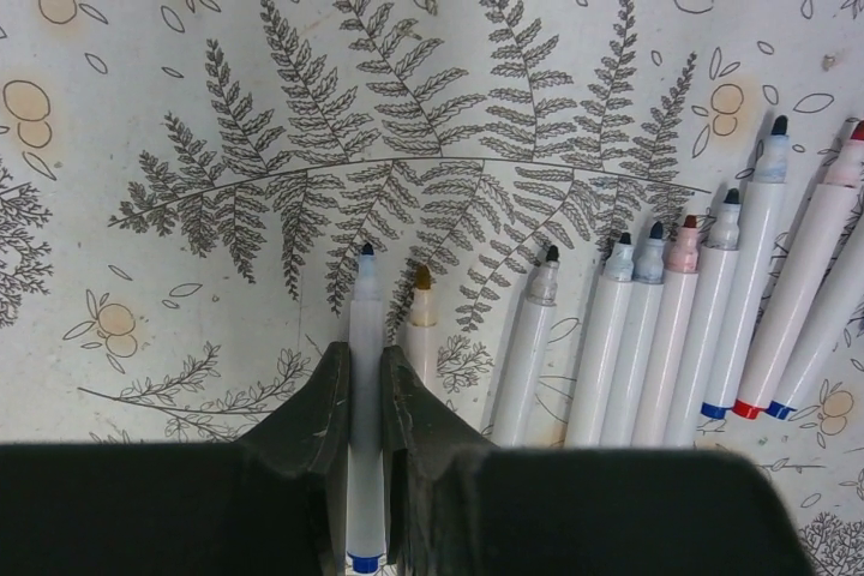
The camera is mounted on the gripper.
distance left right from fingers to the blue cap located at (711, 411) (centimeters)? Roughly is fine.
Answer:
Around 11 centimeters to the right.
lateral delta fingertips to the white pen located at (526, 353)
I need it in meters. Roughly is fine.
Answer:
0.05 meters to the right.
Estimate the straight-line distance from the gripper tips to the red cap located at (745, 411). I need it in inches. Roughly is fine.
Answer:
approx 5 inches
